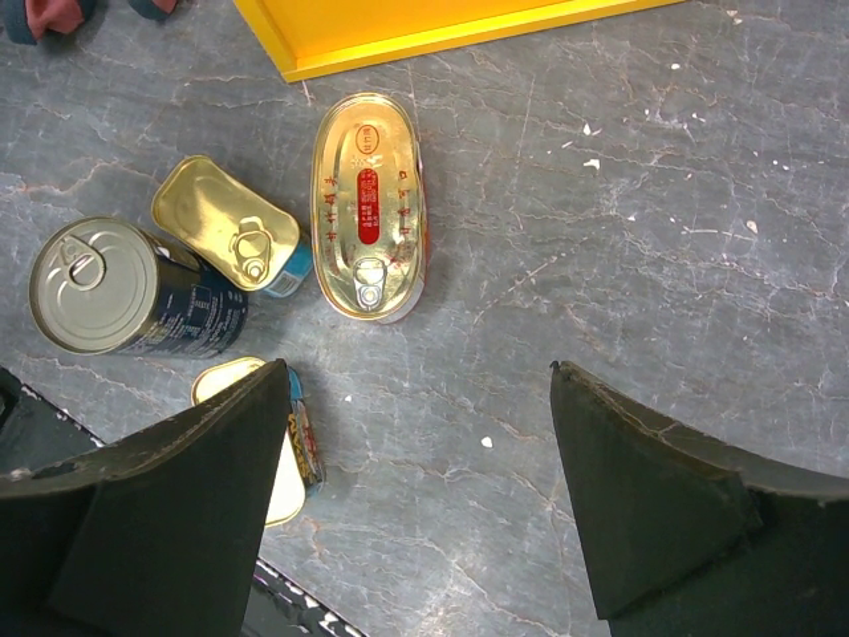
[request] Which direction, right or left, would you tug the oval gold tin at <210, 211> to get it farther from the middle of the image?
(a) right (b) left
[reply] (b)
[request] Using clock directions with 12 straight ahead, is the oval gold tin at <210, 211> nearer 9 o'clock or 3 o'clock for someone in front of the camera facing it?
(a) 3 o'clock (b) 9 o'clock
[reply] (a)
